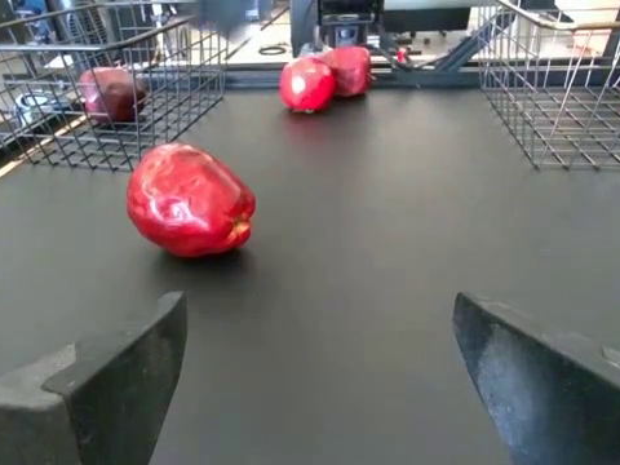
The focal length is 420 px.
[request] Out of the spot at pixel x=328, y=115 and the spot at pixel x=260, y=379, which is closer in? Answer in JSON.
[reply] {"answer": "spot at pixel x=260, y=379"}
[request] Out of the spot at pixel x=85, y=149 and the spot at pixel x=61, y=235, which is closer in? Answer in JSON.
[reply] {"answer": "spot at pixel x=61, y=235"}
[request] Out of the spot at pixel x=45, y=202 and the spot at pixel x=358, y=60, which is closer in? Answer in JSON.
[reply] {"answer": "spot at pixel x=45, y=202"}
